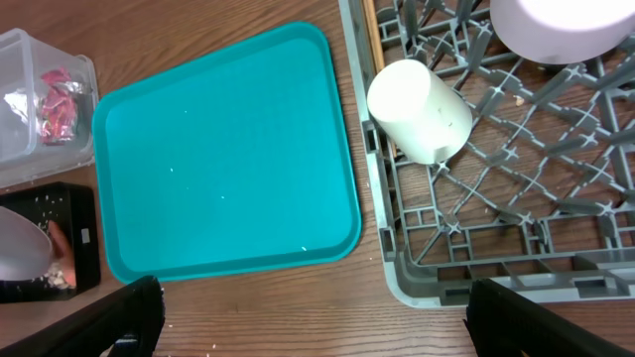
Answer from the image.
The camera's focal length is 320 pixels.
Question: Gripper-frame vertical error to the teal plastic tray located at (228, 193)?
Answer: down by 13.5 cm

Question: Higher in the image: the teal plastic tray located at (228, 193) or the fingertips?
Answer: the teal plastic tray located at (228, 193)

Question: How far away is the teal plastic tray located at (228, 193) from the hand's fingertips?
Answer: 37.0 cm

